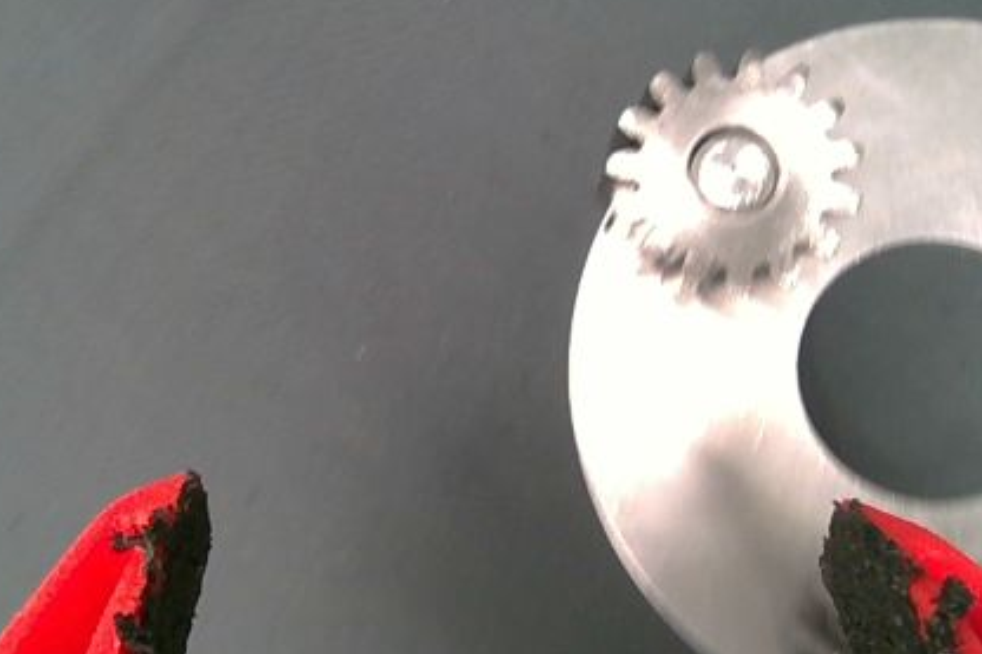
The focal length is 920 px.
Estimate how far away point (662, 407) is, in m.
0.171
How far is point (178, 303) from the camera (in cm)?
19.1
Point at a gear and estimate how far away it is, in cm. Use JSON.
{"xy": [730, 190], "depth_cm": 16.7}
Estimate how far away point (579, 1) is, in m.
0.187
